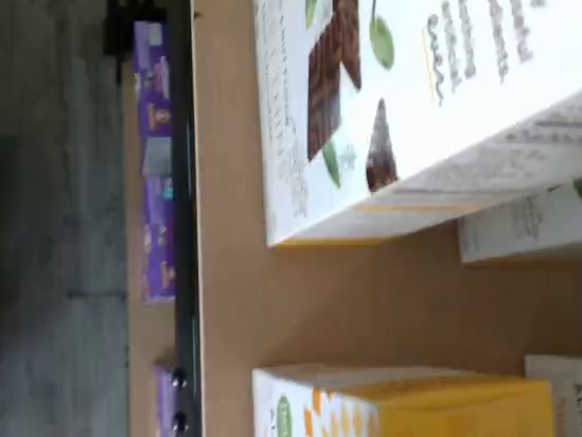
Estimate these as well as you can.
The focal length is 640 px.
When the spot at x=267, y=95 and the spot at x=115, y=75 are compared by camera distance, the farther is the spot at x=115, y=75.
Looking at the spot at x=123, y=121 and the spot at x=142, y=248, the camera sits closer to the spot at x=142, y=248.
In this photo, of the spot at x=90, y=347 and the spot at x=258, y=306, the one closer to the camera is the spot at x=258, y=306.
